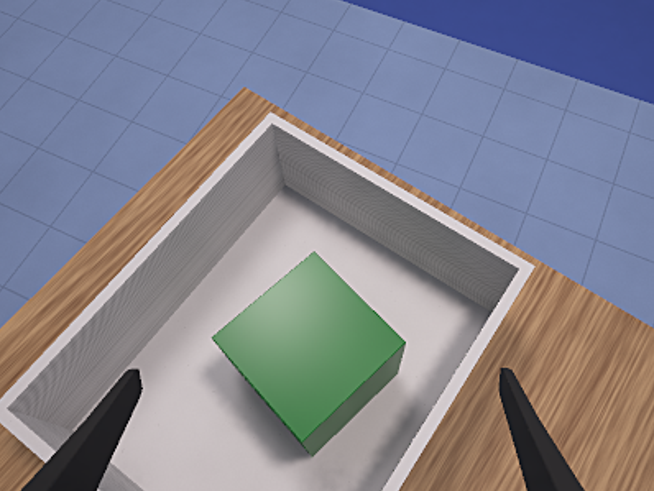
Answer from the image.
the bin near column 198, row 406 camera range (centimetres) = 28.3
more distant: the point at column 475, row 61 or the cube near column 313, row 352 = point at column 475, row 61
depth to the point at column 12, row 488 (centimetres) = 27.5
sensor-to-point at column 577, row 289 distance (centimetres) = 30.1
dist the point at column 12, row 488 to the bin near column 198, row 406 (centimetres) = 8.9
